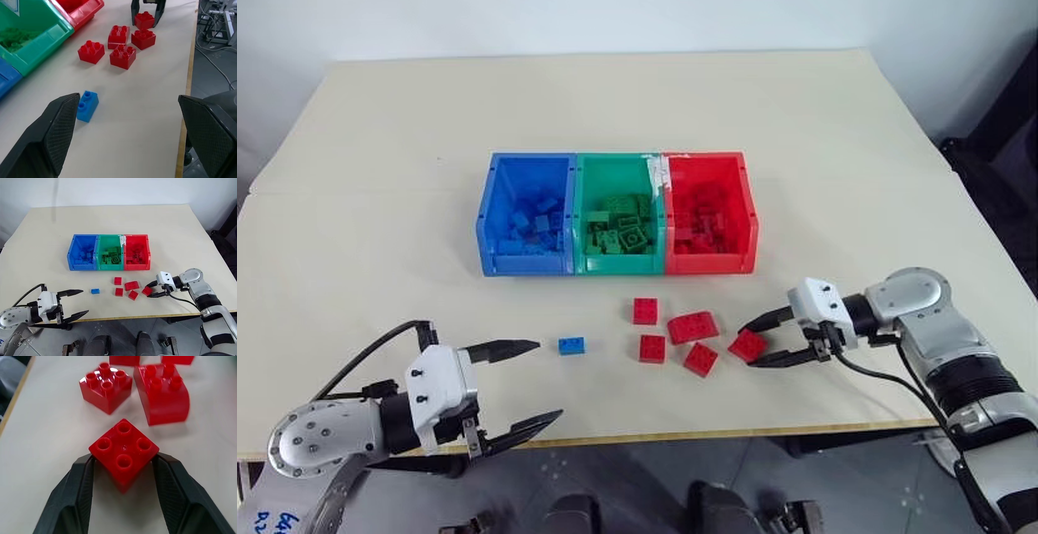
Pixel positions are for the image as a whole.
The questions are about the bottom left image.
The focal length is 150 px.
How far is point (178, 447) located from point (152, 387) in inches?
1.93

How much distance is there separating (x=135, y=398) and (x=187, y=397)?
4.7 centimetres

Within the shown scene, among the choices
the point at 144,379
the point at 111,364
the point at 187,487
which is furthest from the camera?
the point at 111,364

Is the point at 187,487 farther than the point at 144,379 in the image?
No

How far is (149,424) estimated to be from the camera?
4.75 inches

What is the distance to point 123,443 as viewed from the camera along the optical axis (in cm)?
8.9

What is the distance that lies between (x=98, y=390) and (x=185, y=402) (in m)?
0.069

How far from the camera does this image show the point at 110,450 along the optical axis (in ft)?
0.280

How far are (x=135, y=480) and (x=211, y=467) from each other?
0.054m

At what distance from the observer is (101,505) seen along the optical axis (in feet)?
0.294

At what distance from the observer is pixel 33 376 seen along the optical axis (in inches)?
6.60

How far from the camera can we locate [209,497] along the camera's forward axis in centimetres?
6.1

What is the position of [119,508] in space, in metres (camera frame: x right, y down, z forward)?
(0.002, 0.038, 0.089)

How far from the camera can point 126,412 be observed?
13.2cm

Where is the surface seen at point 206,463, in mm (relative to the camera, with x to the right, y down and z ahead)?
(62, 12, 100)

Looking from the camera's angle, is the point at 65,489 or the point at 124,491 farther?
the point at 124,491

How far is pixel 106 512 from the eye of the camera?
0.287 ft

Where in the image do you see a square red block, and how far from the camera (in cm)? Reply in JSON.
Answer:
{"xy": [123, 452], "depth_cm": 8.6}
